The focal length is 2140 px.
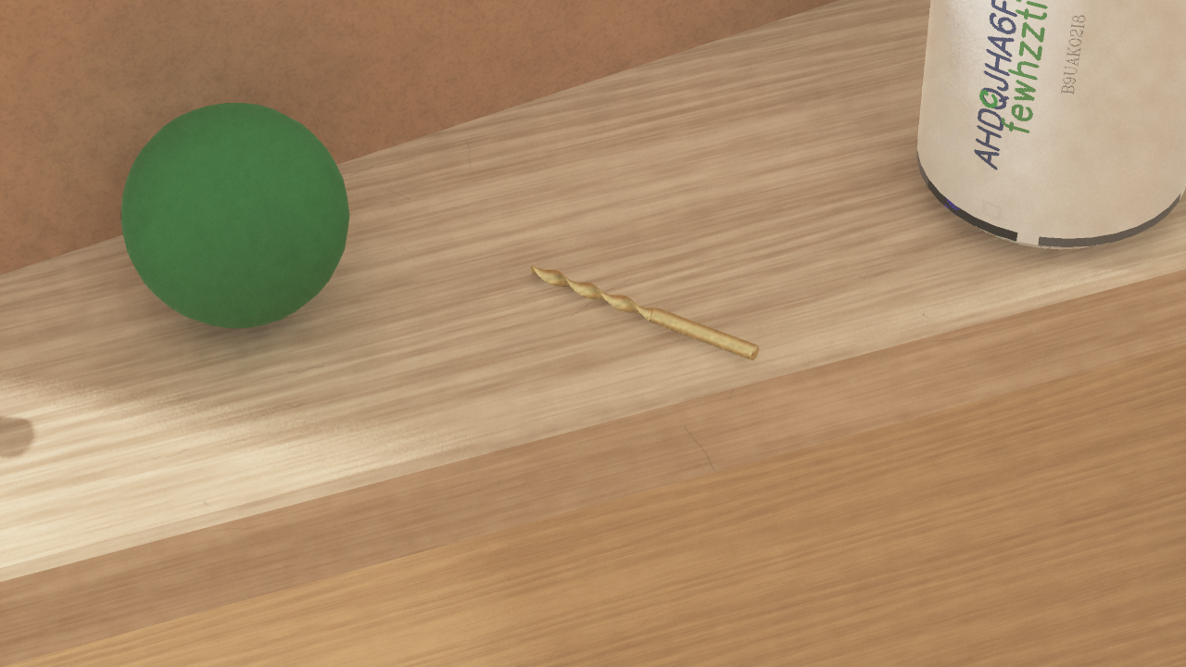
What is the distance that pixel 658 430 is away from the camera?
1.565 ft

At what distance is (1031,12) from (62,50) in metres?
0.213

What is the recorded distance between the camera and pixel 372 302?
49.7 centimetres

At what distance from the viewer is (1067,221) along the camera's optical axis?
48.9 centimetres

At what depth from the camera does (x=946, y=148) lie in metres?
0.496

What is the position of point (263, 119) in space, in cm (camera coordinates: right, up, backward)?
(-7.2, 4.7, -46.9)

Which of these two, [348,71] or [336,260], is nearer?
[336,260]

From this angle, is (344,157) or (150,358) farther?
(344,157)

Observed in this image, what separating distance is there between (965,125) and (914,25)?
90 mm

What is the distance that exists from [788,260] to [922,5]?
0.110 meters

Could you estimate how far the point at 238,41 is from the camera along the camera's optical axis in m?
0.497

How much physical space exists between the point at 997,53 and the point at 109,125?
202 millimetres

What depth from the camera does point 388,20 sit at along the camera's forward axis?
0.513m

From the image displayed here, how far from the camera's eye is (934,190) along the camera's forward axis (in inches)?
20.01

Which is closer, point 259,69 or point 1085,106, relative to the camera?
point 1085,106

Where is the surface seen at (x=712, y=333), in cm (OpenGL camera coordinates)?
(2.7, 0.0, -48.1)

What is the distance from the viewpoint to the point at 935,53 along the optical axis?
48.8cm

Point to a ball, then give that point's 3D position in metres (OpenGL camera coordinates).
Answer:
[234, 215], at (-0.076, 0.025, -0.457)
